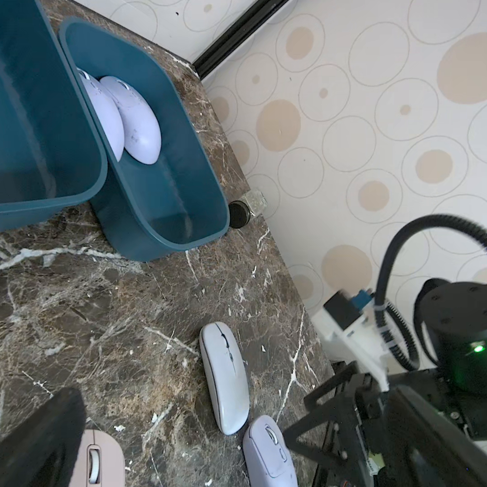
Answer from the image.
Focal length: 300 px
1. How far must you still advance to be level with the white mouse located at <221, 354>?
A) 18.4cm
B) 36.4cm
A)
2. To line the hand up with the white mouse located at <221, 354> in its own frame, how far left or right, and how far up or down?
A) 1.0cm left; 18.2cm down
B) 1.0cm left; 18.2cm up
A)
